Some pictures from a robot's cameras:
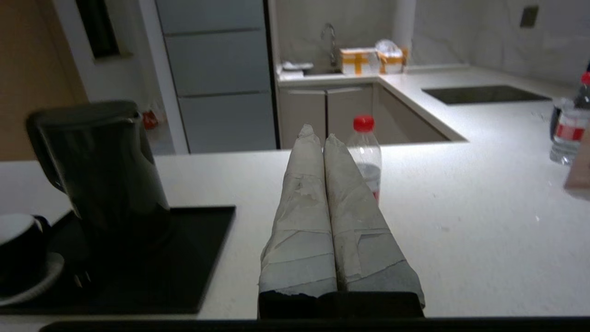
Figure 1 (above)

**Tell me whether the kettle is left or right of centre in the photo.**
left

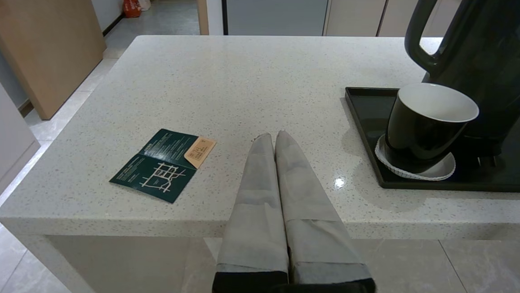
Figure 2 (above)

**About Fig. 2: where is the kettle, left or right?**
right

